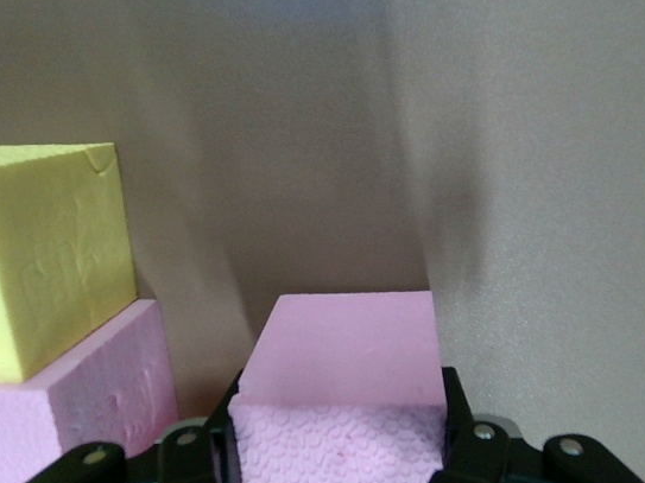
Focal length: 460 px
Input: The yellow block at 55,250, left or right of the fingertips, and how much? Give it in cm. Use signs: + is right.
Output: -9.2
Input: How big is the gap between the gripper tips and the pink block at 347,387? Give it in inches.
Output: 1.7
